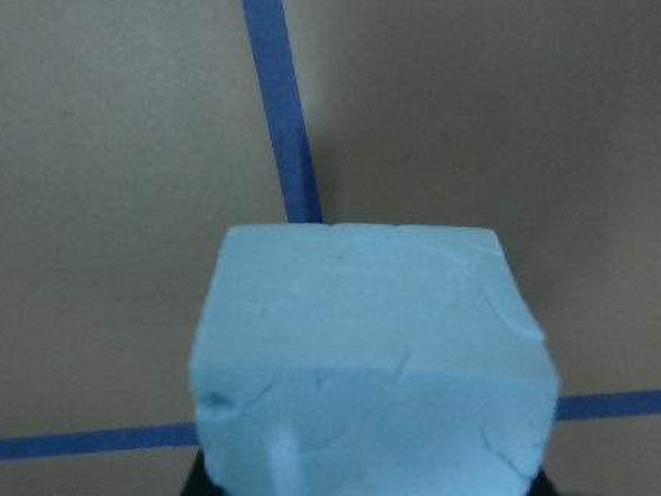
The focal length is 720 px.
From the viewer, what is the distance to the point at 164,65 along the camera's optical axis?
0.186 meters

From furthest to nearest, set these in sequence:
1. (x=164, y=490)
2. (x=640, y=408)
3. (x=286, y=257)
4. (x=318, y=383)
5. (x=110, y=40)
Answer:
(x=164, y=490)
(x=640, y=408)
(x=110, y=40)
(x=286, y=257)
(x=318, y=383)

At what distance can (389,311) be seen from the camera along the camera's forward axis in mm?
132

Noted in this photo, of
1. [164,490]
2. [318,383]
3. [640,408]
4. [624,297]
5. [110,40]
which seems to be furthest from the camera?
[164,490]

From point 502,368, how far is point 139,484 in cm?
18.8

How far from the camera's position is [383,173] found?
19.8 cm

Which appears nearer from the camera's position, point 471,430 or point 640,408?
point 471,430

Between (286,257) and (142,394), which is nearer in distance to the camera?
(286,257)

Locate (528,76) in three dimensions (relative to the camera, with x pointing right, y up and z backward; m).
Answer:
(0.051, 0.044, -0.183)

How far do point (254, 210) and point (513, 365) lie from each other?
106mm

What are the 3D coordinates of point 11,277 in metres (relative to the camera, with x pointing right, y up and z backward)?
(-0.100, -0.009, -0.223)

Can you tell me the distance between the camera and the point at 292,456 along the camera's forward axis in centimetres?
12.4

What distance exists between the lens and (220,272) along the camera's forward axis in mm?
143

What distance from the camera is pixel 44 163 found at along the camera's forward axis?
0.202 m

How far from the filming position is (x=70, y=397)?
9.70 inches

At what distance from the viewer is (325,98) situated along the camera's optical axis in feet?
0.617

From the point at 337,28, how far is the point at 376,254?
0.064 m

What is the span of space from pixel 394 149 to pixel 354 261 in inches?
2.25

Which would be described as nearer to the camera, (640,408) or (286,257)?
(286,257)

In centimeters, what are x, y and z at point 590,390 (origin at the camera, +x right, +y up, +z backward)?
(8.2, -4.4, -23.3)

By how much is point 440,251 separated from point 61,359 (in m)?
0.146

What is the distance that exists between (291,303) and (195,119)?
8.0cm

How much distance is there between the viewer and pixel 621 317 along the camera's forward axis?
0.716 ft
